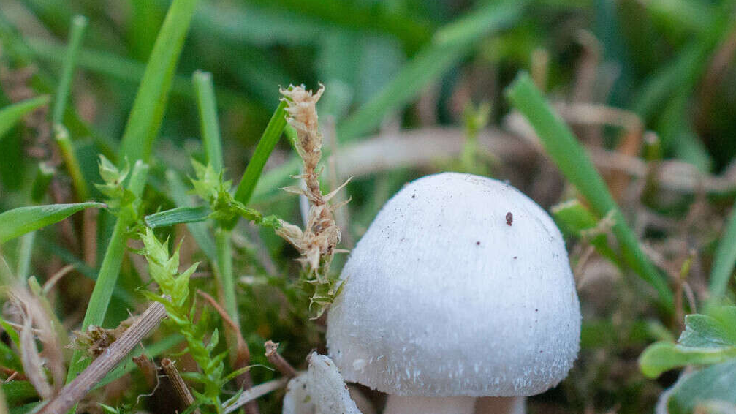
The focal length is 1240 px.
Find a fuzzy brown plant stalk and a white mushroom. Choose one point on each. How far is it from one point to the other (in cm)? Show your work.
Fuzzy brown plant stalk: pixel (310, 183), depth ≈ 13.4 cm
White mushroom: pixel (438, 347), depth ≈ 12.7 cm
Offset in the image plane ≈ 2.3 cm
Depth offset = 13.4 - 12.7 = 0.7 cm
Total distance = sqrt(offset in the image plane^2 + depth offset^2) = sqrt(2.3^2 + 0.7^2) = 2.4 cm
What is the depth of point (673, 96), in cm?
18.6
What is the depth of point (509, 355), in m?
0.129
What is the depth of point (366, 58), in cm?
19.2
